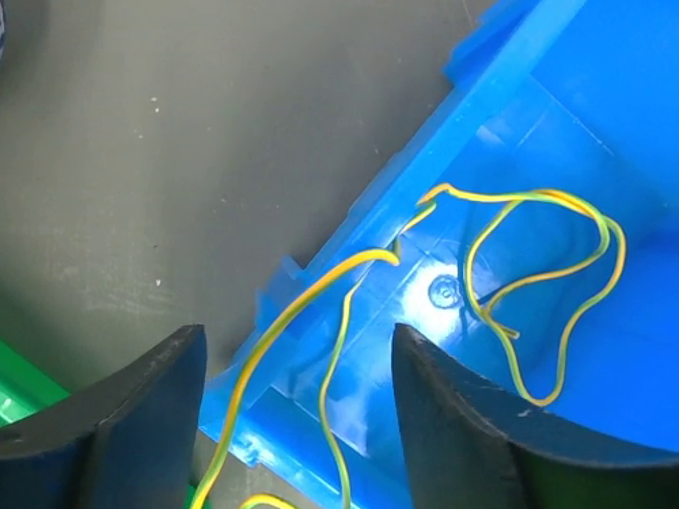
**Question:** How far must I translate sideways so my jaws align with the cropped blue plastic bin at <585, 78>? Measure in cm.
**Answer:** right 12.8 cm

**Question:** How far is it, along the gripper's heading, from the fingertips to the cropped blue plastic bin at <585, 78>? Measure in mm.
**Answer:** 135 mm

